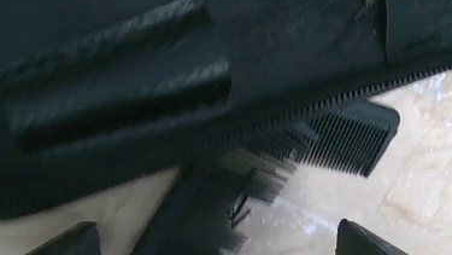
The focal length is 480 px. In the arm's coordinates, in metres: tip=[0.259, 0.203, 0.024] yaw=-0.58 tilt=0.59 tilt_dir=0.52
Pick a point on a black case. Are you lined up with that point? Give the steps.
Black case: pixel (65, 38)
Where the gripper would land: (205, 213)
Gap right in the picture ≈ -0.039 m
Gap up in the picture ≈ 0.061 m
Picture right, in the arm's axes = (cos(yaw), sin(yaw)) = (cos(-0.58), sin(-0.58)) = (0.836, -0.548)
Picture up, in the arm's axes = (-sin(yaw), cos(yaw)) = (0.548, 0.836)
Move = gap right * picture right + gap up * picture up = -0.039 * (0.836, -0.548) + 0.061 * (0.548, 0.836) = (0.001, 0.072) m
Goal = tip + move = (0.259, 0.203) + (0.001, 0.072) = (0.260, 0.275) m
Distance to move = sqrt(0.001^2 + 0.072^2) = 0.072 m
Lined up (within 0.02 m)? 0.072 >= 0.02, so no
